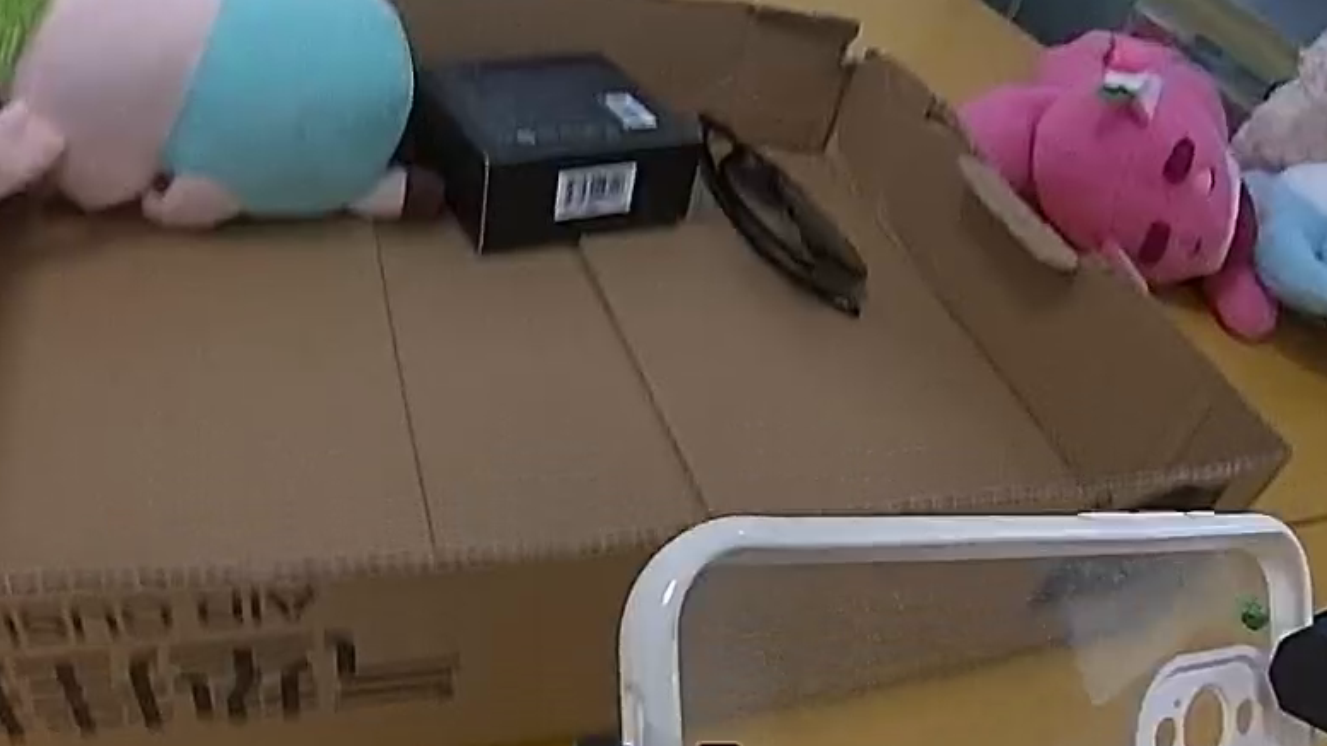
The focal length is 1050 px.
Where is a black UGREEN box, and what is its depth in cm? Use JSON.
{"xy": [545, 151], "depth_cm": 39.2}
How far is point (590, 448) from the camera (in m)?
0.34
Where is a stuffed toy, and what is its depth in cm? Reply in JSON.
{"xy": [164, 81], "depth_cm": 31.9}
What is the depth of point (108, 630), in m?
0.17
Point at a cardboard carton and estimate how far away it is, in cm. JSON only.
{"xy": [89, 504], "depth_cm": 27.5}
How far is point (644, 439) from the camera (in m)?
0.35
